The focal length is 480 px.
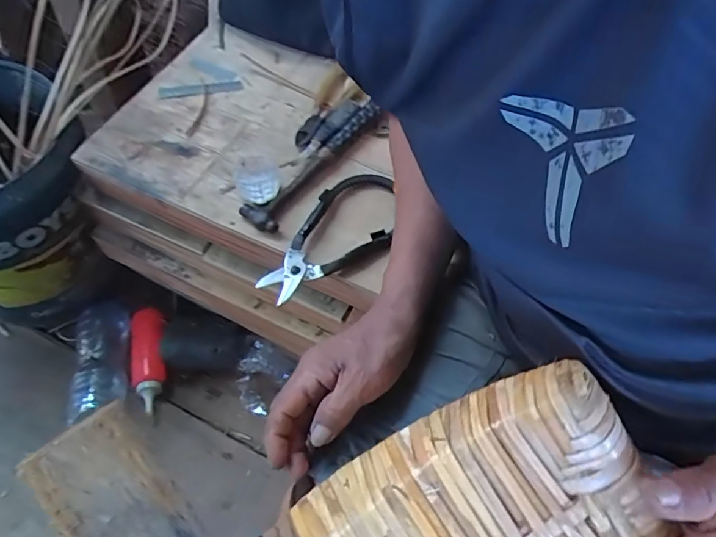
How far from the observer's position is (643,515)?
0.258 metres

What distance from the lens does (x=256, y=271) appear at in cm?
61.2

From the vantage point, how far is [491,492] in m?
0.264

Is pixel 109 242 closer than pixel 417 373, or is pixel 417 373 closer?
pixel 417 373

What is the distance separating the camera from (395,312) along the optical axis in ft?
1.190

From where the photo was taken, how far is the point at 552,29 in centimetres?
18.0

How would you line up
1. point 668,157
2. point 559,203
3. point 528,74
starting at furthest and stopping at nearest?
point 559,203 > point 528,74 > point 668,157

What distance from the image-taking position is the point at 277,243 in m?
0.589

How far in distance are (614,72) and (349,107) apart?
521 millimetres

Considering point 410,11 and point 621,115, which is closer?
point 621,115

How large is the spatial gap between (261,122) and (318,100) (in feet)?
0.290

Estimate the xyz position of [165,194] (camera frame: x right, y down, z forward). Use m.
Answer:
(-0.244, -0.093, 0.610)

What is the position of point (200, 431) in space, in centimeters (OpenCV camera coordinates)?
(-24.4, 25.2, 74.5)

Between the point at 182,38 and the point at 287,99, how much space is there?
1.829 ft

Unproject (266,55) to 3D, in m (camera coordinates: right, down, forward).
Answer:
(-0.142, -0.331, 0.746)

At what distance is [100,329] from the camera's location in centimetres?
79.1

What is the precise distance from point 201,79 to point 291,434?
57.3cm

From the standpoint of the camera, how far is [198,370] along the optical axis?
2.628 ft

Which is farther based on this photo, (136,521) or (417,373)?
(417,373)

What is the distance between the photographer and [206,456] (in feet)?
2.360

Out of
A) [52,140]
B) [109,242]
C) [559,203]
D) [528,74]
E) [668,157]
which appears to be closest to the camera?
[668,157]

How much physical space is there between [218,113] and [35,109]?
228mm

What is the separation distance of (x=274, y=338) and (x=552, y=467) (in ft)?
1.724
